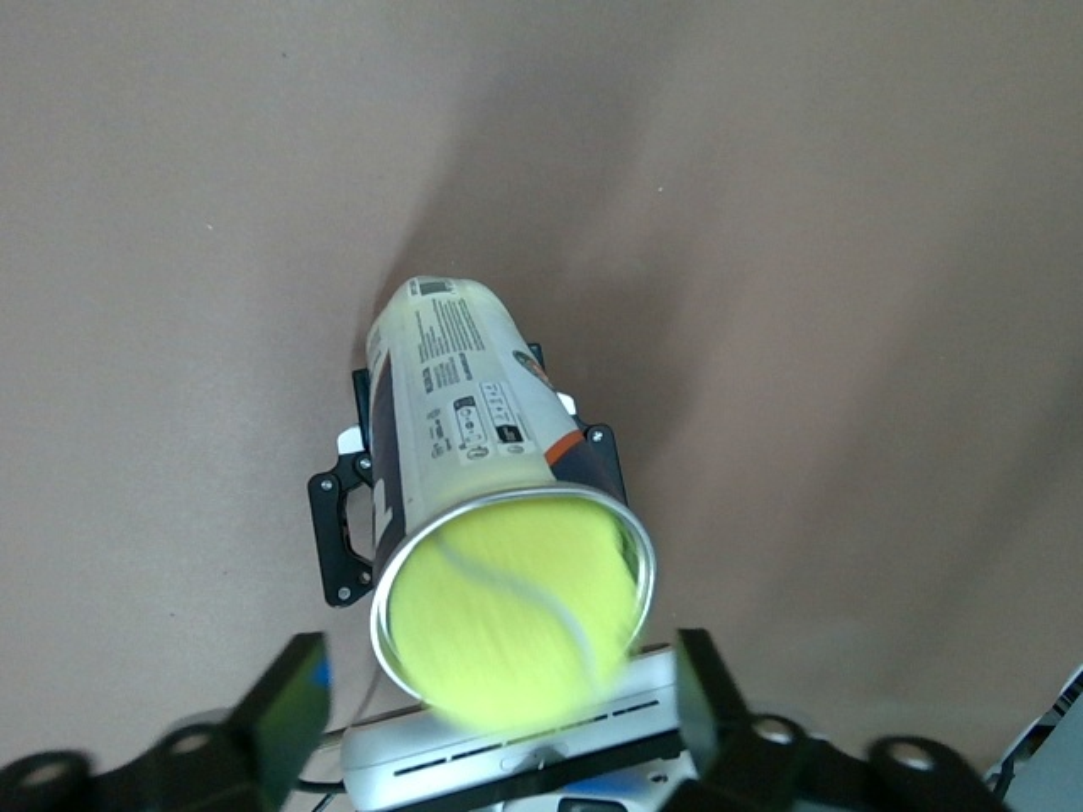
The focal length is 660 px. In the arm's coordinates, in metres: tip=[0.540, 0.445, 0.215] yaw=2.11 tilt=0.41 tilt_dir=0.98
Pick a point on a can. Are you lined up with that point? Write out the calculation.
Can: at (471, 430)
Where the gripper would land: (502, 646)
Error right in the image ≈ 0.000 m
Error up in the image ≈ 0.042 m
Image right, in the arm's axes = (cos(yaw), sin(yaw)) = (cos(2.11), sin(2.11)) = (-0.513, 0.858)
Image up, in the arm's axes = (-sin(yaw), cos(yaw)) = (-0.858, -0.513)
Move = error right · image right + error up · image up = 0.000 · (-0.513, 0.858) + 0.042 · (-0.858, -0.513) = (-0.036, -0.022) m
Target = tip + move = (0.540, 0.445) + (-0.036, -0.022) = (0.504, 0.423) m
Distance to move = √((-0.036)² + (-0.022)²) = 0.042 m
Lined up (within 0.02 m)? 0.042 ≥ 0.02, so no
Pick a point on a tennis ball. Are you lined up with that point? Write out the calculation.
Tennis ball: at (513, 618)
Where the gripper would land: (502, 646)
Error right in the image ≈ 0.004 m
Error up in the image ≈ 0.014 m
Image right, in the arm's axes = (cos(yaw), sin(yaw)) = (cos(2.11), sin(2.11)) = (-0.513, 0.858)
Image up, in the arm's axes = (-sin(yaw), cos(yaw)) = (-0.858, -0.513)
Move = error right · image right + error up · image up = 0.004 · (-0.513, 0.858) + 0.014 · (-0.858, -0.513) = (-0.014, -0.004) m
Target = tip + move = (0.540, 0.445) + (-0.014, -0.004) = (0.526, 0.441) m
Distance to move = √((-0.014)² + (-0.004)²) = 0.015 m
Lined up (within 0.02 m)? 0.015 < 0.02, so yes
